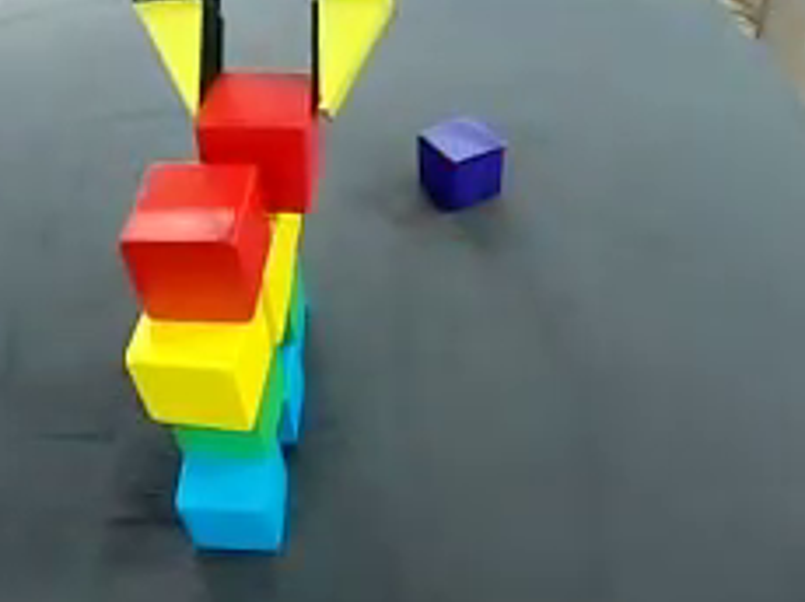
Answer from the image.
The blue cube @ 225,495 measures 3.5 centimeters across.
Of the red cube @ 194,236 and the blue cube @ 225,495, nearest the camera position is the red cube.
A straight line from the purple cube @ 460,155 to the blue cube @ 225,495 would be 19.4 centimeters long.
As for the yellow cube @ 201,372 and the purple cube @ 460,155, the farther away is the purple cube.
